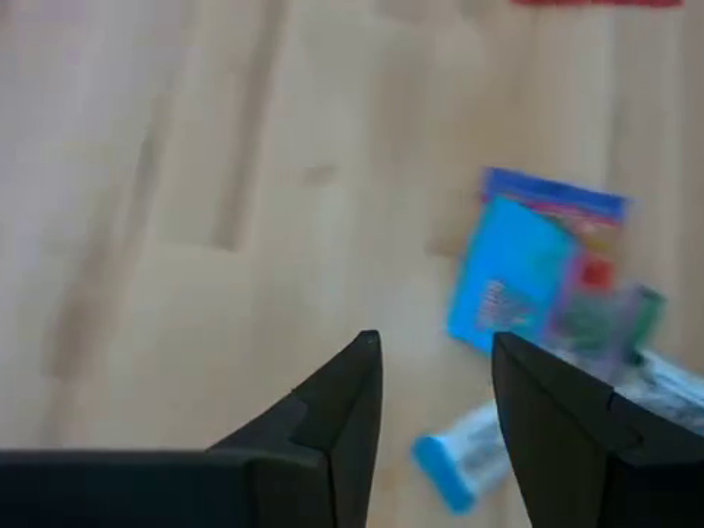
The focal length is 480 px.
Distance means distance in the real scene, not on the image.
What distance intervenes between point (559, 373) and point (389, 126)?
7.06 inches

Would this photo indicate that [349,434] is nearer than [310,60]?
Yes

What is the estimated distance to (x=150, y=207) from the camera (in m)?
0.220

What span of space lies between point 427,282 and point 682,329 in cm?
13.5

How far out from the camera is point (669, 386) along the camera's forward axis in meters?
0.207

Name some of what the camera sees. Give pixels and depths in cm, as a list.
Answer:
- blue packet (531, 272): 20.7 cm

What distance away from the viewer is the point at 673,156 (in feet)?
0.797

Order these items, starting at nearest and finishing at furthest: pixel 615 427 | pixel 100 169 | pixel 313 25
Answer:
pixel 615 427 < pixel 100 169 < pixel 313 25

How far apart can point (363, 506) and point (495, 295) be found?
143 millimetres

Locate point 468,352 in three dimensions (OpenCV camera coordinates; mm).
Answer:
(55, 41, 217)

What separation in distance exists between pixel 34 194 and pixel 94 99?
50mm

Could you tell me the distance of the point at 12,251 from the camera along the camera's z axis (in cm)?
21.3

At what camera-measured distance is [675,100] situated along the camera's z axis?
249 millimetres

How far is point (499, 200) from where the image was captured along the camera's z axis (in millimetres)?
221

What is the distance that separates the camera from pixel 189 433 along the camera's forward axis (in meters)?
0.204

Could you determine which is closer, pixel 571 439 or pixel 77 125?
pixel 571 439

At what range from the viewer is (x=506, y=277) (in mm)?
208

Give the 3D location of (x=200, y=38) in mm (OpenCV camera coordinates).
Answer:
(-72, -109, 237)
